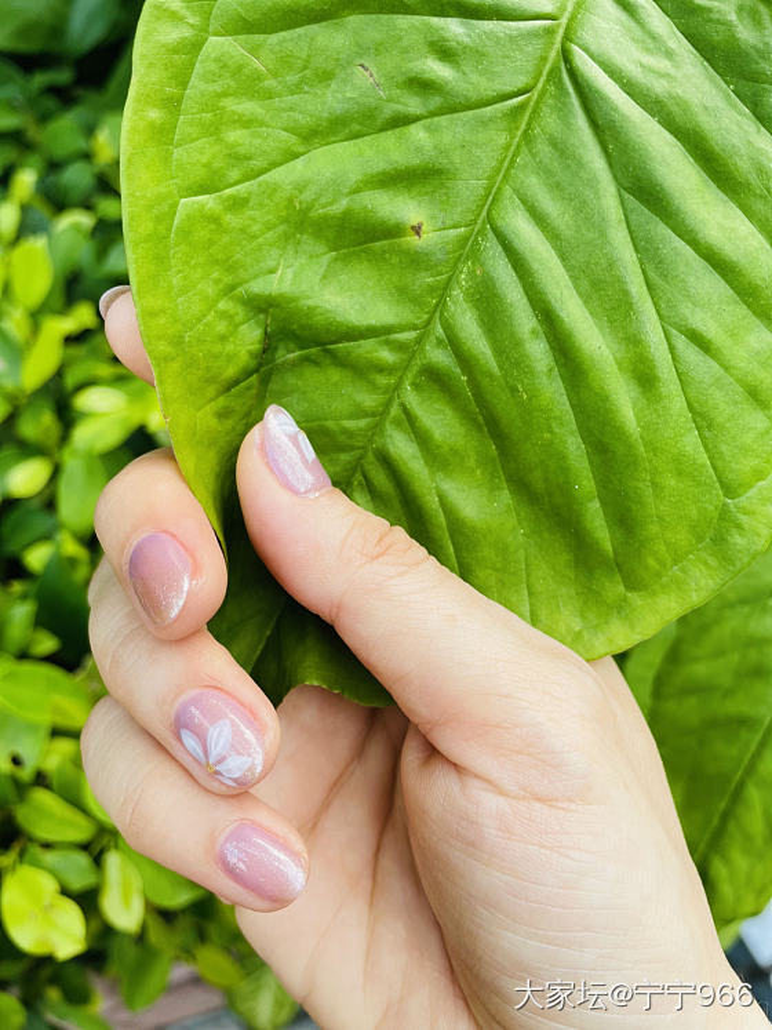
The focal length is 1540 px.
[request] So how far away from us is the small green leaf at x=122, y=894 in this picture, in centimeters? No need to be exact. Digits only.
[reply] 44
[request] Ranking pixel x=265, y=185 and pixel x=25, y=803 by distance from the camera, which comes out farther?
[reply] pixel x=25, y=803
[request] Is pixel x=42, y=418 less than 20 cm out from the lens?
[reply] Nope
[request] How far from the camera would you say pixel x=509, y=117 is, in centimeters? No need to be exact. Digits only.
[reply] 29
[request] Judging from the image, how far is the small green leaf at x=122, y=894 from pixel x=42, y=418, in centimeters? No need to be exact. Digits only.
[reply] 14
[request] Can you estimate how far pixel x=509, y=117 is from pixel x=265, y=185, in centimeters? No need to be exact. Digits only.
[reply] 5
